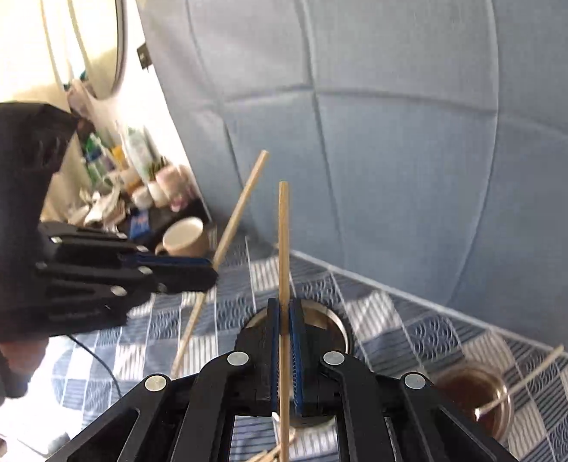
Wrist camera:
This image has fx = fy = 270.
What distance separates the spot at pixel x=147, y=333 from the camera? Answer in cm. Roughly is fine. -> about 44 centimeters
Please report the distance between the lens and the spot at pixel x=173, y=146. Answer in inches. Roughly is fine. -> about 23 inches
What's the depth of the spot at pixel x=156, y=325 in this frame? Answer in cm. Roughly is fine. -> about 46 centimeters
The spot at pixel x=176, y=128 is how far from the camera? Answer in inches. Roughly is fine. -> about 21 inches
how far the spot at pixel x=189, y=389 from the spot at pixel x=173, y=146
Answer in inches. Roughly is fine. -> about 25 inches
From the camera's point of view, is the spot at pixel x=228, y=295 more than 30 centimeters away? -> yes
